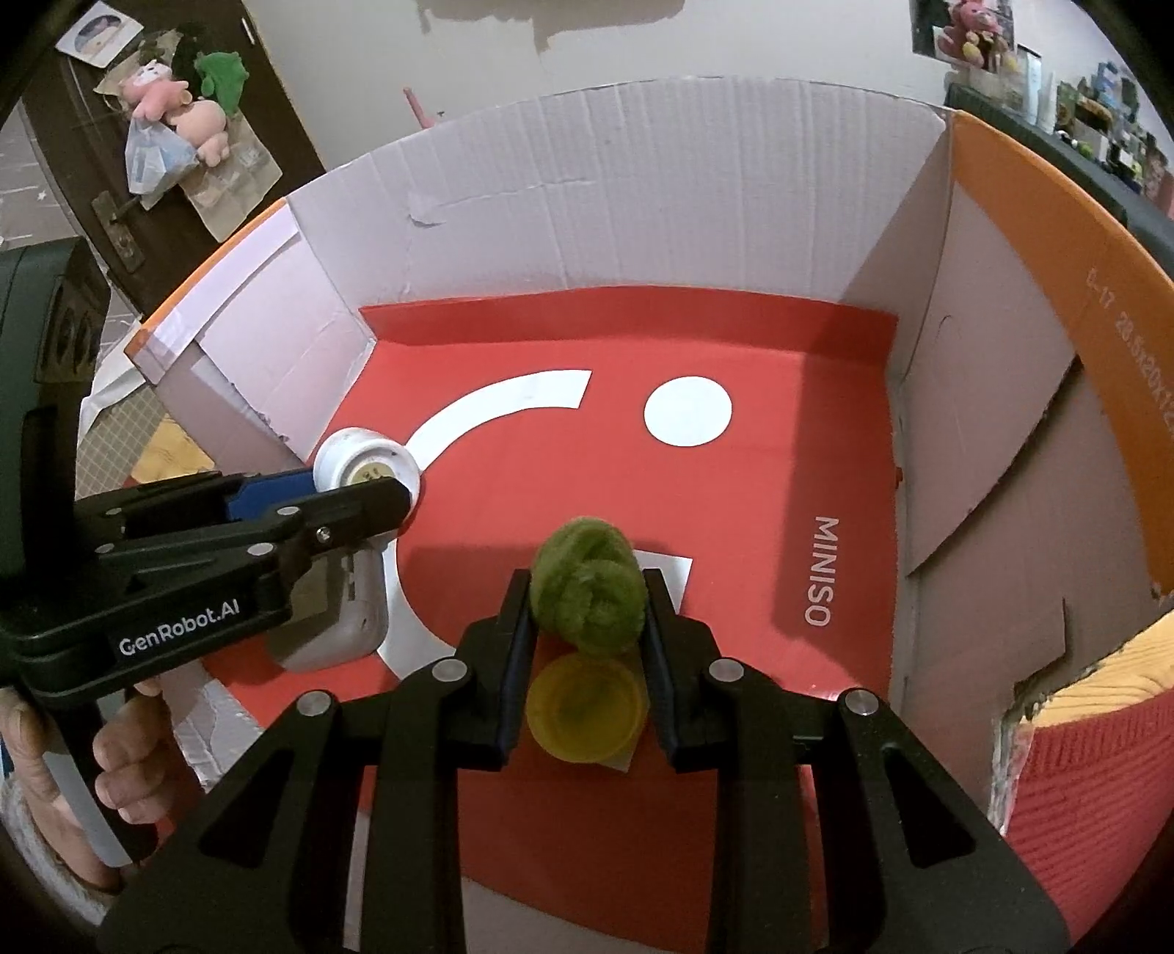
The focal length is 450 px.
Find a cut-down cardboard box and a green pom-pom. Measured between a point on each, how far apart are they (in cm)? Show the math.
Cut-down cardboard box: pixel (935, 343), depth: about 11.1 cm
Green pom-pom: pixel (588, 594), depth: about 9.5 cm
Offset in the image plane: about 13.3 cm
Depth offset = 11.1 - 9.5 = 1.6 cm
Distance = sqrt(offset in the image plane^2 + depth offset^2) = sqrt(13.3^2 + 1.6^2) = 13.4 cm
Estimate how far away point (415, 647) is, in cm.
13.3
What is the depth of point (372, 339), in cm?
23.5
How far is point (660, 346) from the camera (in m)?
0.18
